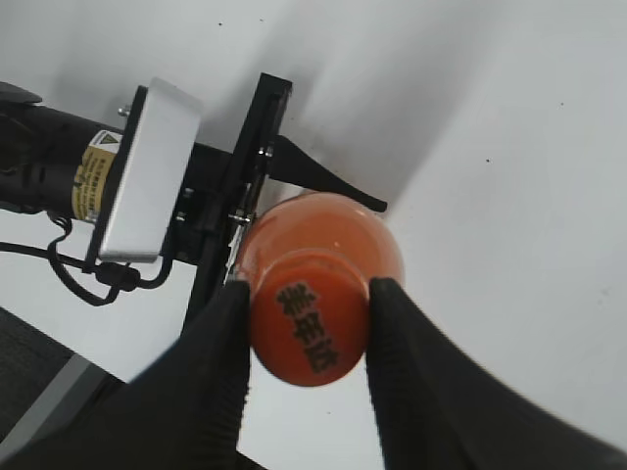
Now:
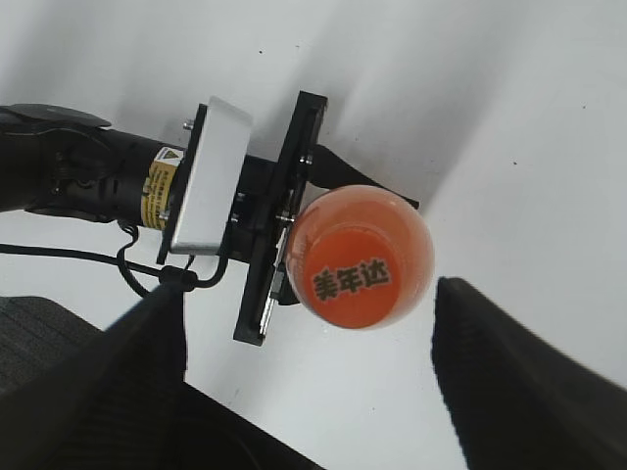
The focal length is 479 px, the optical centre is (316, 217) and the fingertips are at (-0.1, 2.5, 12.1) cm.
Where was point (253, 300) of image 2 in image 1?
[201, 304]
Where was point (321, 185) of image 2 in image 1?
[282, 180]
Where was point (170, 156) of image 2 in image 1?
[109, 141]
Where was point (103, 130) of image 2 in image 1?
[31, 107]
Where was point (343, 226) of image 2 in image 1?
[302, 250]
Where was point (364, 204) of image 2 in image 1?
[328, 220]
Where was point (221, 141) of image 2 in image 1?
[163, 134]
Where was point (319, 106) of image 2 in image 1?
[283, 91]
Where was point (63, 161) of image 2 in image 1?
out of view
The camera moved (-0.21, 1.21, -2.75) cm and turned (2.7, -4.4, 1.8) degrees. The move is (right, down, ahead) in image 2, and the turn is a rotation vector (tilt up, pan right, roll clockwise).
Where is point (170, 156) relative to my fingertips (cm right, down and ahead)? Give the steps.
In image 1: (109, 141)
Lens distortion: small
Without the rotation = (109, 141) rotated by (-2.7, 4.4, -1.8) degrees = (151, 172)
Shift in x = 151 − 170 = -19 px
Pixels from centre = 151 − 316 = -165 px
Depth = (focal length × move right − pixels from centre × move ahead) / shift = (479 × (-0.21) − (-165) × (-2.75)) / (-19) = (-100.59 − 453.75) / (-19) = -554.34 / (-19) = 29.2 cm
Right of the camera = (x − centre x) × depth / focal length = (170 − 316) × 29.2 / 479 = -8.9 cm
Down from the camera = (y − centre y) × depth / focal length = (156 − 217) × 29.2 / 479 = -3.7 cm
Offset = (right, down, depth) − fingertips = (-8.9, -3.7, 29.2) − (-0.1, 2.5, 12.1) = (-8.8, -6.2, 17.1) cm
Between the fingers? no
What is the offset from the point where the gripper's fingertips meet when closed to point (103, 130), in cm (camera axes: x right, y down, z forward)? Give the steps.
In image 1: (31, 107)
Lens distortion: small
Without the rotation = (31, 107) rotated by (-2.7, 4.4, -1.8) degrees = (78, 142)
Shift in x = 78 − 103 = -25 px
Pixels from centre = 78 − 316 = -238 px
Depth = (focal length × move right − pixels from centre × move ahead) / shift = (479 × (-0.21) − (-238) × (-2.75)) / (-25) = (-100.59 − 654.5) / (-25) = -755.09 / (-25) = 30.2 cm
Right of the camera ≈ -13.3 cm
Down from the camera ≈ -5.4 cm
Offset = (right, down, depth) − fingertips = (-13.3, -5.4, 30.2) − (-0.1, 2.5, 12.1) = (-13.2, -7.9, 18.1) cm
Between the fingers? no
